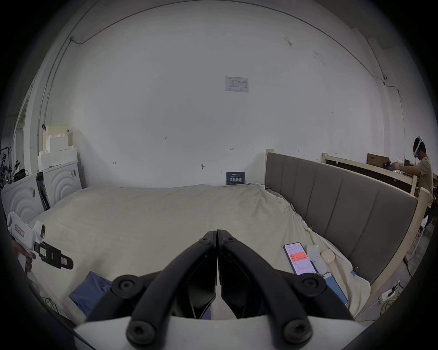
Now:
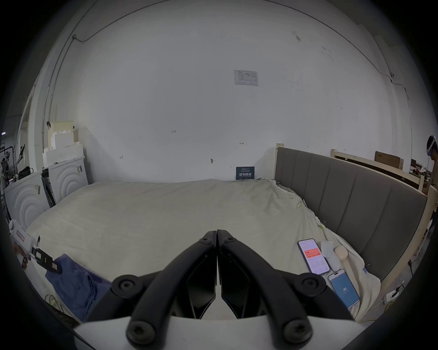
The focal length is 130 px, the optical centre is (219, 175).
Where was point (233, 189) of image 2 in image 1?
[223, 194]
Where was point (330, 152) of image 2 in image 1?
[321, 156]
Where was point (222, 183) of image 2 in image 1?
[213, 188]
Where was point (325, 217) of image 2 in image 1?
[312, 221]
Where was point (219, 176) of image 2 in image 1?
[210, 182]
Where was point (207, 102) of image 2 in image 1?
[198, 108]
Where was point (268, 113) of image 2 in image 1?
[258, 119]
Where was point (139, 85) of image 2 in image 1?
[133, 90]
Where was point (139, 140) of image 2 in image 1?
[132, 145]
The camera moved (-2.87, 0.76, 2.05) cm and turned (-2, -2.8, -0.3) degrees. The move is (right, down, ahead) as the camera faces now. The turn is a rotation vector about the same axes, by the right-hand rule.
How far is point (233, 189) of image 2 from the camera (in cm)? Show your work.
In image 1: (223, 194)
Lens distortion: small
With the camera's turn undone = (223, 194) rotated by (2, 2.8, 0.3) degrees = (229, 189)
Disparity in x = 229 - 233 = -4 px, too small to triangulate
Depth by eye: about 95.0 cm
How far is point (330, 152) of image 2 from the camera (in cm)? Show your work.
In image 1: (321, 156)
Lens distortion: too large to triangulate
Depth by eye: about 115.4 cm
